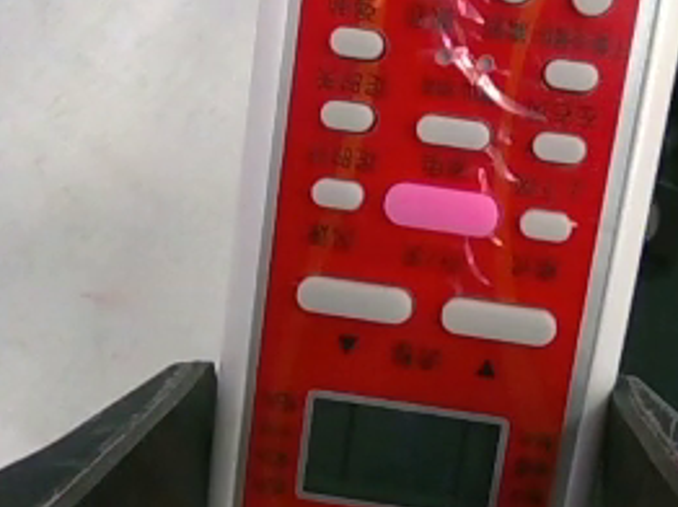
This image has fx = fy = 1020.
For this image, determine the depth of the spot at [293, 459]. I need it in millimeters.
Roughly 137 mm.

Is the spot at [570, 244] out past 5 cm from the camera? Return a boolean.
True

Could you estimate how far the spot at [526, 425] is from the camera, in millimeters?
Roughly 132 mm.

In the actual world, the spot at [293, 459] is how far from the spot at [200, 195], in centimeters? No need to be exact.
Roughly 23 cm.

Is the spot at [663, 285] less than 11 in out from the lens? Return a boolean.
False

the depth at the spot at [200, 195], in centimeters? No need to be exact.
Roughly 35 cm.

